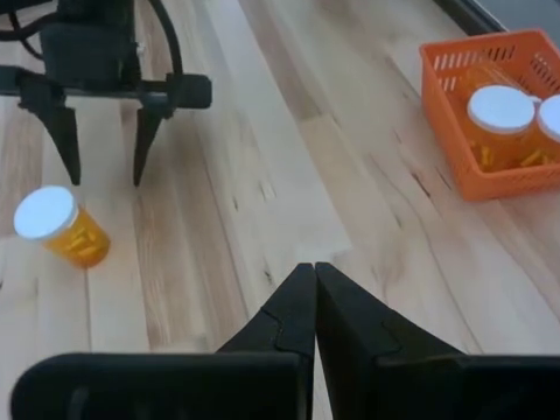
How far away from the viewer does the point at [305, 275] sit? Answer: 96 mm.
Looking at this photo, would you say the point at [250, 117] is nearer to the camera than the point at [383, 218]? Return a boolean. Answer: False
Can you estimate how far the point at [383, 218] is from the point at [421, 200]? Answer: 39 mm.
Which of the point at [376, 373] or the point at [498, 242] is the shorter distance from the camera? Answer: The point at [376, 373].
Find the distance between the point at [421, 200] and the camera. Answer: 328 mm.
